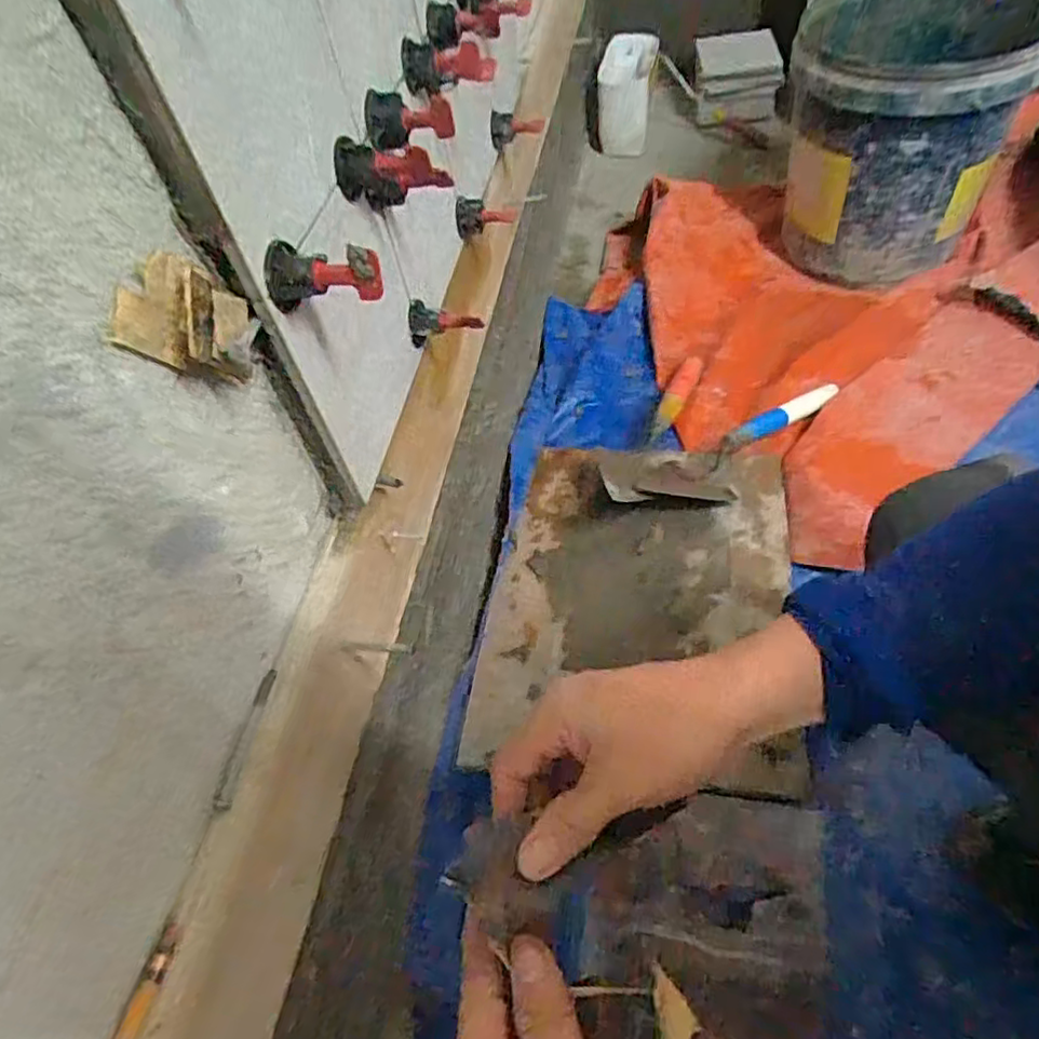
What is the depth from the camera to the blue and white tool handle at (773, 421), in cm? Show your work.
Edges: (723, 444), (839, 391)
Actual size parallel to the image plane ≈ 16.5 cm
Apparent size = √((839 − 723)² + (444 − 391)²) = 128 px
Focal length ≈ 700 px
Depth = focal length × actual size ÷ apparent size = 700 × 16.5 ÷ 128 = 90.2 cm
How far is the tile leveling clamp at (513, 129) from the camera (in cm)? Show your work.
Edges: (489, 127), (544, 127)
Actual size parallel to the image plane ≈ 5.3 cm
Apparent size = 544 − 489 = 55 px
Depth = focal length × actual size ÷ apparent size = 700 × 5.3 ÷ 55 = 67.5 cm
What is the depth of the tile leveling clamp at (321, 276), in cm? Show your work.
Edges: (264, 280), (380, 264)
Actual size parallel to the image plane ≈ 5.5 cm
Apparent size = √((380 − 264)² + (280 − 264)²) = 117 px
Depth = focal length × actual size ÷ apparent size = 700 × 5.5 ÷ 117 = 32.9 cm
